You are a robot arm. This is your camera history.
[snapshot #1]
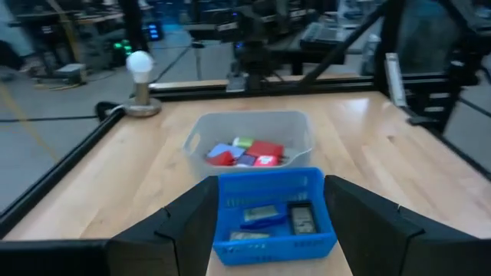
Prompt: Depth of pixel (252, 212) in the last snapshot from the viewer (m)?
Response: Approximately 0.338 meters.

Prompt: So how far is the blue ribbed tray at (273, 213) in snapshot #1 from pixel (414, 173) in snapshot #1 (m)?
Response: Roughly 0.254 meters in a straight line.

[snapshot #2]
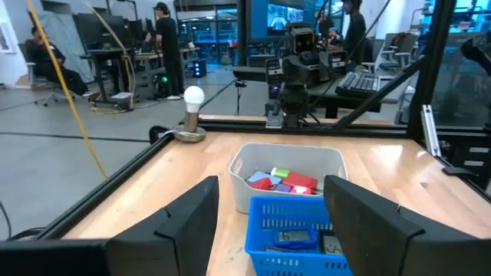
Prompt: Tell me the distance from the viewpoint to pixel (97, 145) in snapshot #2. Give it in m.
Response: Looks like 2.771 meters.

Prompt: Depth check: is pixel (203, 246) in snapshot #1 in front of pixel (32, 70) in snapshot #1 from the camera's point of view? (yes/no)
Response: yes

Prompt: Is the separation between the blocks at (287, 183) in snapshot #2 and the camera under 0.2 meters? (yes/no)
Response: no

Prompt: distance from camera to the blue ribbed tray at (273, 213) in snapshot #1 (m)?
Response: The blue ribbed tray at (273, 213) in snapshot #1 sits about 0.335 meters away.

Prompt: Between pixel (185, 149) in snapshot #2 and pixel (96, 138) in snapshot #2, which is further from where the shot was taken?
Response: Farther: pixel (96, 138) in snapshot #2

